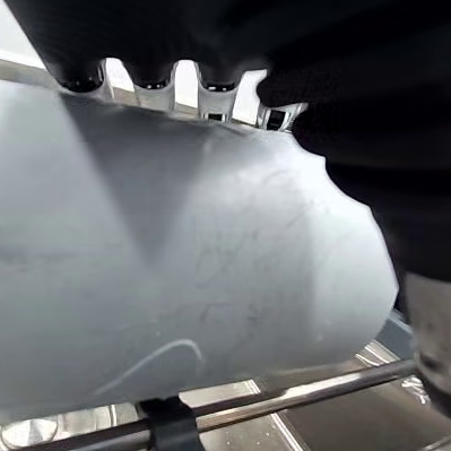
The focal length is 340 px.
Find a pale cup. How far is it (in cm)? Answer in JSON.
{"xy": [118, 266], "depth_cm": 7.6}
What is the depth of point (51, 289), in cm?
7.0
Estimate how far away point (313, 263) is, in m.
0.10
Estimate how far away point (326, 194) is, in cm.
10.2
